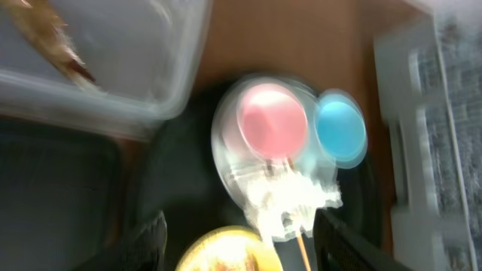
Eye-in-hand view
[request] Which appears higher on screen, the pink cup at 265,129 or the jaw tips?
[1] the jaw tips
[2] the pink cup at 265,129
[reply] [2] the pink cup at 265,129
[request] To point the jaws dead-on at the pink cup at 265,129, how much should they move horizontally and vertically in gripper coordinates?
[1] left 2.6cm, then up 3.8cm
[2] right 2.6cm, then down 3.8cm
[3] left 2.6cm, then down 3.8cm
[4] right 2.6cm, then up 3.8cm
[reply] [2] right 2.6cm, then down 3.8cm
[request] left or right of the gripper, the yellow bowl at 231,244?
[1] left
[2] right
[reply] [1] left
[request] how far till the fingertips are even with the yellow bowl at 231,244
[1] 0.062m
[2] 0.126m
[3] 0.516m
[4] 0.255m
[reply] [2] 0.126m
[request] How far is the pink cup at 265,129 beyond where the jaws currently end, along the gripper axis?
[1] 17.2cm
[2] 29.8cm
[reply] [1] 17.2cm
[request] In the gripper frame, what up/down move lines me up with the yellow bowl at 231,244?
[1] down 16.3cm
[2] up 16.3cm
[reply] [1] down 16.3cm
